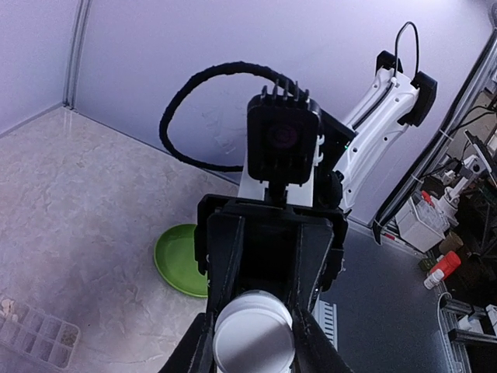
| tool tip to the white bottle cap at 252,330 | 0.5 inches |
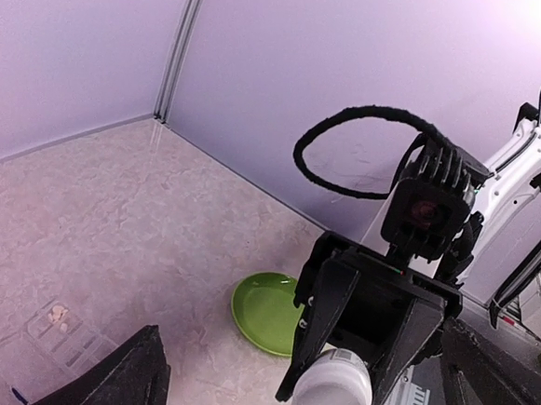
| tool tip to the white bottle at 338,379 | 1.1 inches |
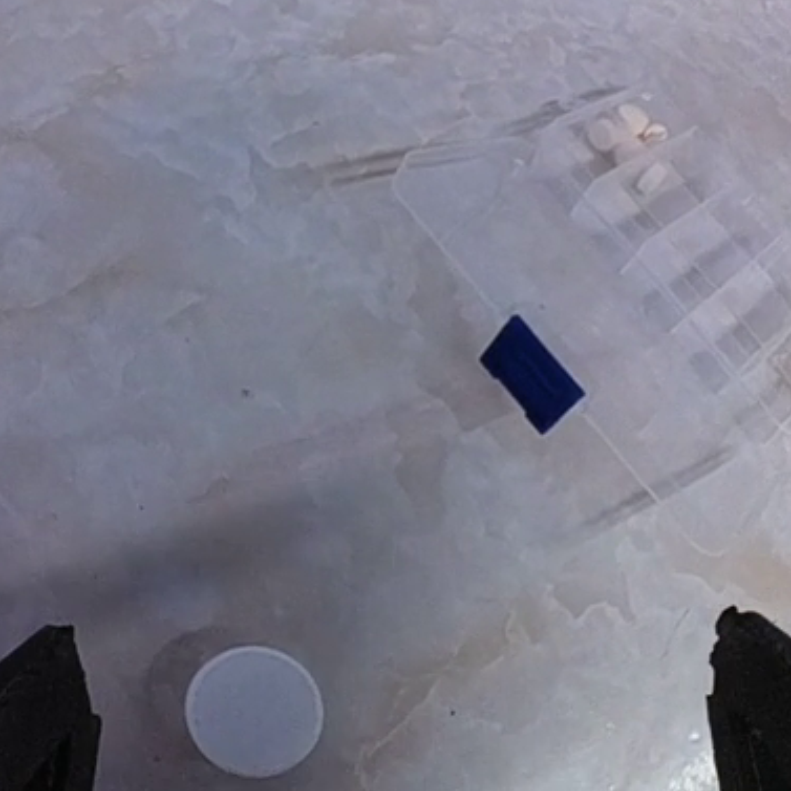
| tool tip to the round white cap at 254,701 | 2.4 inches |
